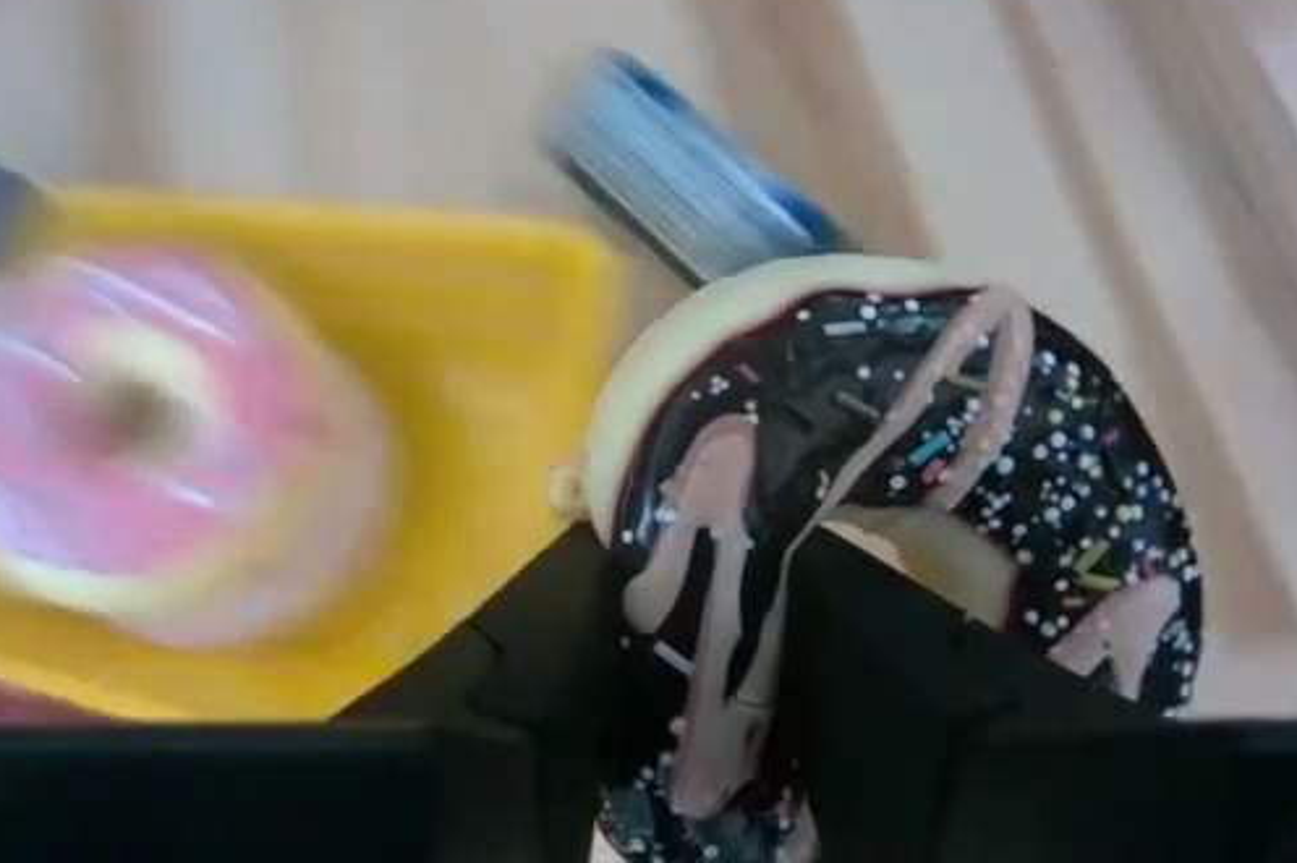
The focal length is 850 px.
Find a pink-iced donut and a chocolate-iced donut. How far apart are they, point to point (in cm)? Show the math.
Pink-iced donut: at (168, 445), depth: about 18.0 cm
Chocolate-iced donut: at (859, 388), depth: about 8.8 cm
Difference in the image plane: about 12.2 cm
Depth difference = 18.0 - 8.8 = 9.2 cm
Total distance = sqrt(difference in the image plane^2 + depth difference^2) = sqrt(12.2^2 + 9.2^2) = 15.3 cm
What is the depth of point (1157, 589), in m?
0.095
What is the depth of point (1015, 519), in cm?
9.2
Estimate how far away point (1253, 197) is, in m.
0.199
